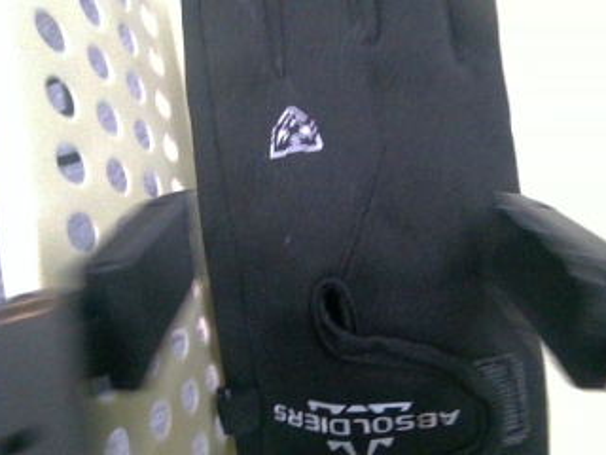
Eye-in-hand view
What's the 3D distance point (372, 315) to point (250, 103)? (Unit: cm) 6.9 cm
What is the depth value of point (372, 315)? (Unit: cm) 10.3 cm
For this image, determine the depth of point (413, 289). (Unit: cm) 10.3 cm
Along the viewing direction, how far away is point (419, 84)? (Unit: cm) 11.1 cm
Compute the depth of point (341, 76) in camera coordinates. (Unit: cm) 10.9 cm
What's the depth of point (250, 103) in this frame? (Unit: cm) 12.0 cm
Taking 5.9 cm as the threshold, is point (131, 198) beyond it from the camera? yes
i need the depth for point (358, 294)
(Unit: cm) 10.4 cm
